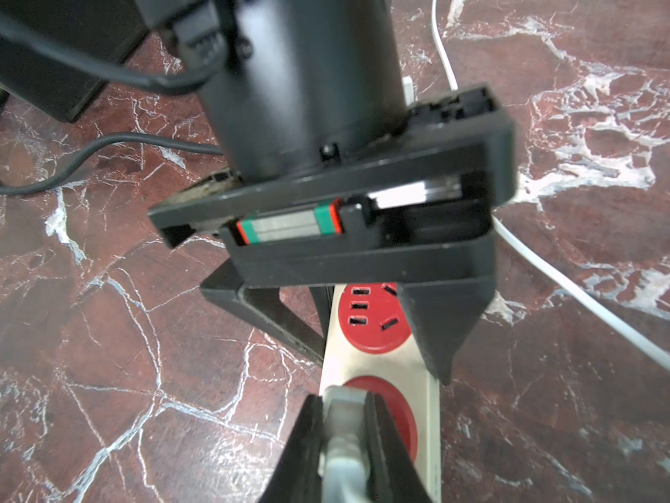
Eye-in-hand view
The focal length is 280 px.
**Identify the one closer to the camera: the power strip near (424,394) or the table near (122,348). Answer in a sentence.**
Between the table near (122,348) and the power strip near (424,394), the nearer to the camera turns out to be the power strip.

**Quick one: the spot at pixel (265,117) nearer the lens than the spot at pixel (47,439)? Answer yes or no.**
Yes

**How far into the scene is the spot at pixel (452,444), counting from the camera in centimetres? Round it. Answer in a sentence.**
In camera coordinates, the spot at pixel (452,444) has a depth of 14 centimetres.

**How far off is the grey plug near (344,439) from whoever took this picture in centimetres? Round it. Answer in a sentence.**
Looking through the camera, the grey plug near (344,439) is about 7 centimetres away.

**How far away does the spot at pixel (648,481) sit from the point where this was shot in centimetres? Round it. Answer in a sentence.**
The camera sees the spot at pixel (648,481) at a depth of 12 centimetres.

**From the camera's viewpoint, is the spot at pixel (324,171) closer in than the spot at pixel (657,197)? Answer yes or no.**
Yes

